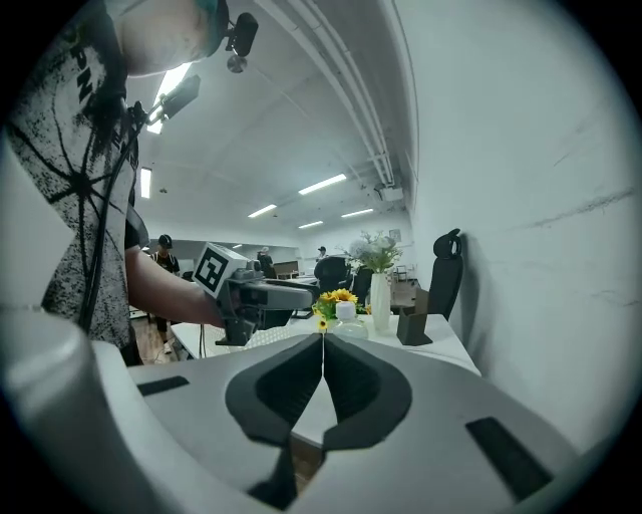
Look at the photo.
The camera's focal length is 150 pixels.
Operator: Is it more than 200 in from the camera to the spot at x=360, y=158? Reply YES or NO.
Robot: NO
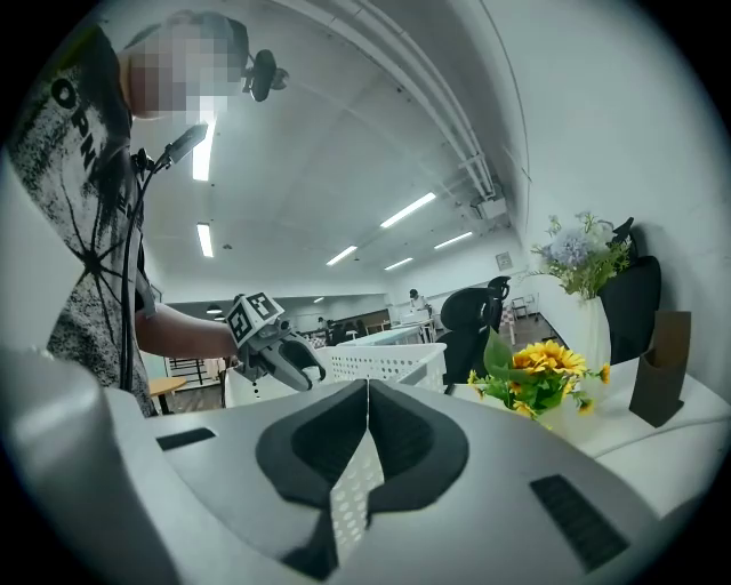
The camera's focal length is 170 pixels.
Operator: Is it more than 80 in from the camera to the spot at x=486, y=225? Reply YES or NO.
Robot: YES
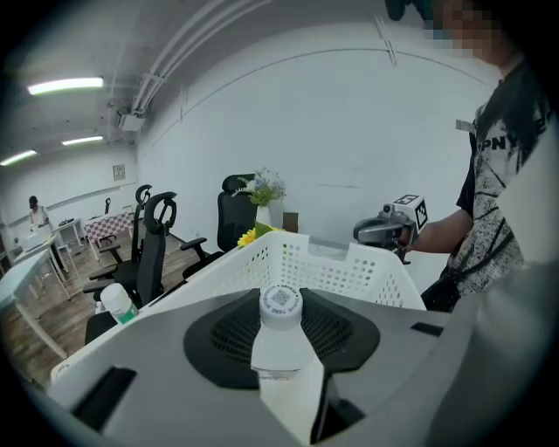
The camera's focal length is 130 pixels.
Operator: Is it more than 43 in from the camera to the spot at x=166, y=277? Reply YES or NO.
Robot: YES
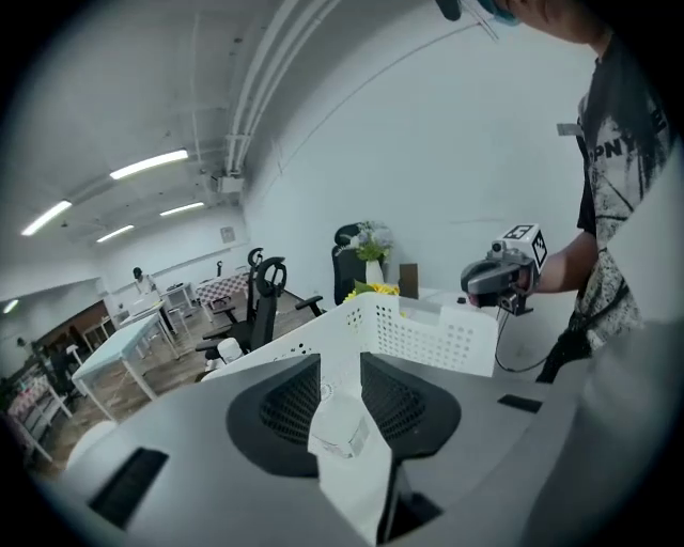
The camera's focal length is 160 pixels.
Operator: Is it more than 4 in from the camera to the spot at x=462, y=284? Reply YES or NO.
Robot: YES
